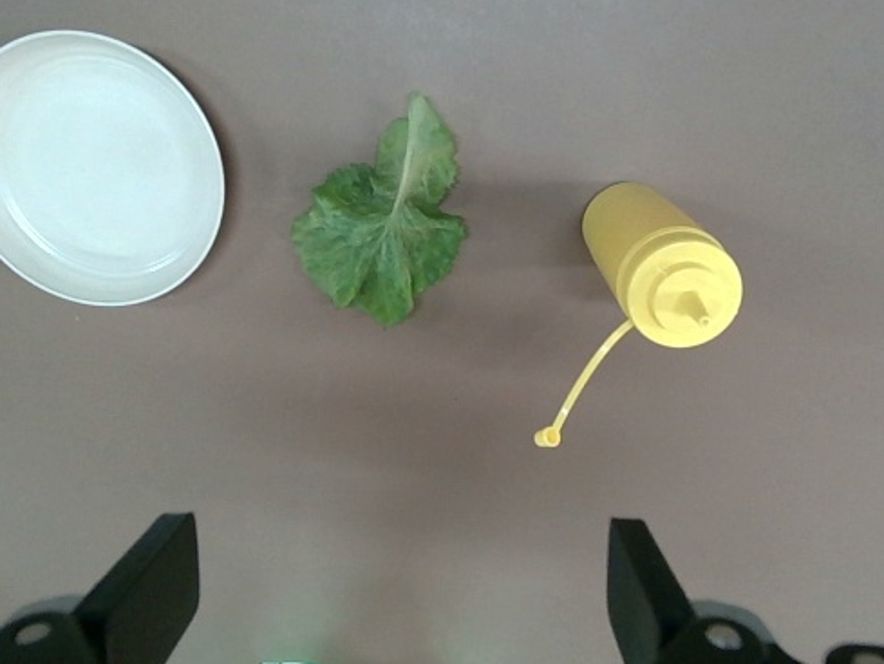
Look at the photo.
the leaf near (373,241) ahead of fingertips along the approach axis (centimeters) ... 36.4
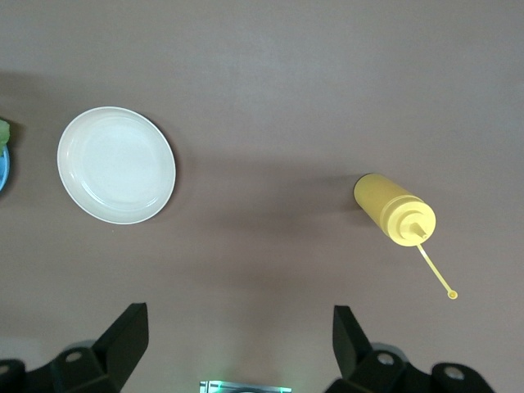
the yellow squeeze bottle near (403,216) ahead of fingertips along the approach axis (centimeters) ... 22.7
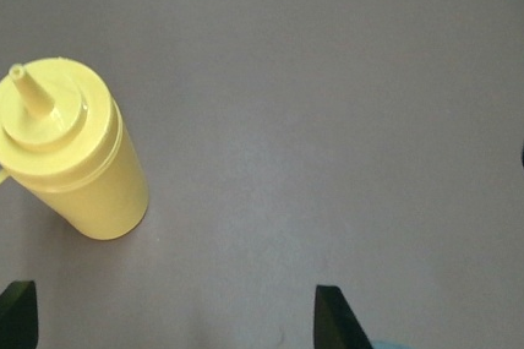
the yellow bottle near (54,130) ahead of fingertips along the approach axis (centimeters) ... 5.1
